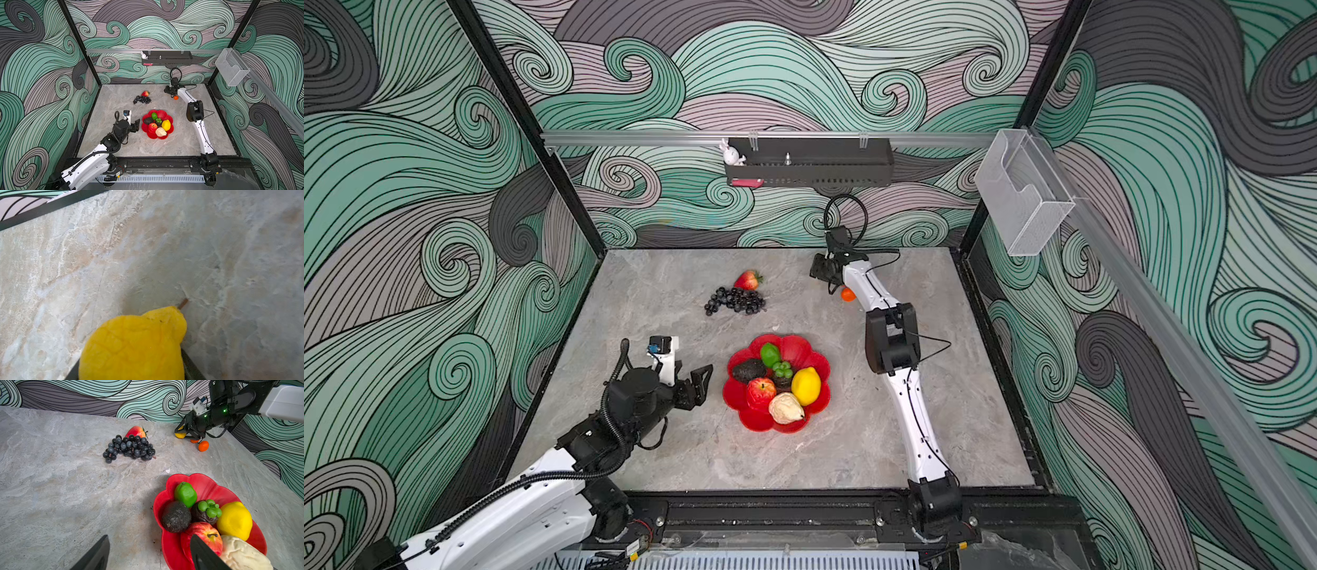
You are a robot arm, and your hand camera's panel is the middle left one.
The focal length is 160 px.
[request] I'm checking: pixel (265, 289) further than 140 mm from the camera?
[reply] No
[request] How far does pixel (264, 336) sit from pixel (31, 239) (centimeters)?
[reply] 20.7 cm
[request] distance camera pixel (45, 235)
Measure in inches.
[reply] 5.7 in
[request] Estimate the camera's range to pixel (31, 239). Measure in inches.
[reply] 5.9 in
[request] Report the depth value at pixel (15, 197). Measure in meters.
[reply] 0.157 m
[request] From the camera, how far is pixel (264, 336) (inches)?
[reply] 3.7 in
